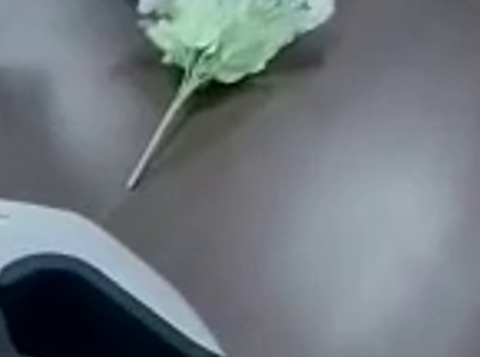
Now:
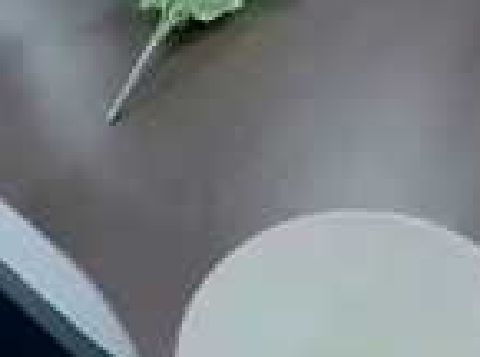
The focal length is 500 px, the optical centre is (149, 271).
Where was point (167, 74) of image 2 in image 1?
[189, 135]
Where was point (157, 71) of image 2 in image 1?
[179, 131]
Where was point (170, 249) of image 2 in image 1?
hidden
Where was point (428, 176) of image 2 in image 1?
[434, 272]
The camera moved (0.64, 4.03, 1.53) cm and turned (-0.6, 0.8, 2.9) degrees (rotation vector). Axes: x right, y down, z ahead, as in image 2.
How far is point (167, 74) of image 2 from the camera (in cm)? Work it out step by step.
Match in image 1: (189, 135)
Lens distortion: too large to triangulate
Estimated depth ≈ 37.8 cm
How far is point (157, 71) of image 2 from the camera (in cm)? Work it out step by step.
Match in image 1: (179, 131)
Lens distortion: too large to triangulate
Estimated depth ≈ 38.6 cm
